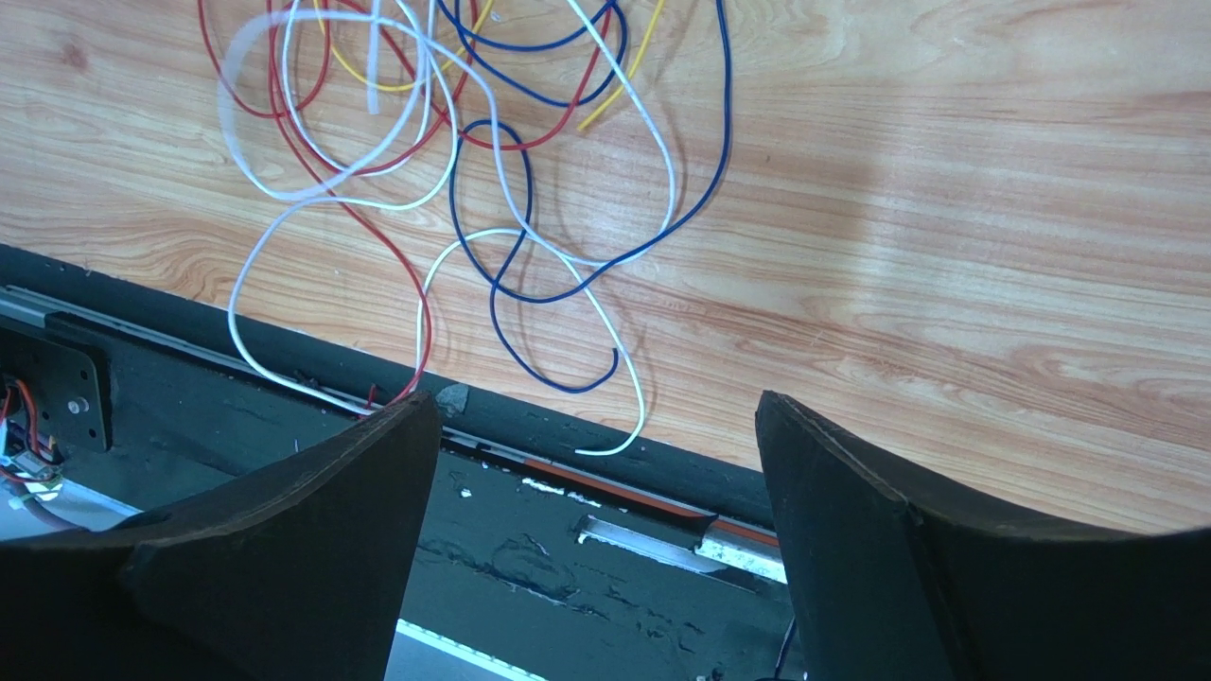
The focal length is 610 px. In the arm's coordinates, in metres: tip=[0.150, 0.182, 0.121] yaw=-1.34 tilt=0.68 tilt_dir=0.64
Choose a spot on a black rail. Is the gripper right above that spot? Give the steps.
Black rail: at (566, 490)
Going straight down, the gripper lands at: (679, 311)
Error right in the image ~ -0.054 m
Error up in the image ~ -0.092 m
Image right, in the arm's axes = (cos(yaw), sin(yaw)) = (cos(-1.34), sin(-1.34)) = (0.229, -0.973)
Image up, in the arm's axes = (-sin(yaw), cos(yaw)) = (0.973, 0.229)
Move = error right * image right + error up * image up = -0.054 * (0.229, -0.973) + (-0.092) * (0.973, 0.229) = (-0.102, 0.031) m
New position = tip + move = (0.150, 0.182) + (-0.102, 0.031) = (0.048, 0.213) m
Distance to move = sqrt((-0.102)**2 + 0.031**2) = 0.107 m
Lined up (within 0.02 m)? 0.107 >= 0.02, so no
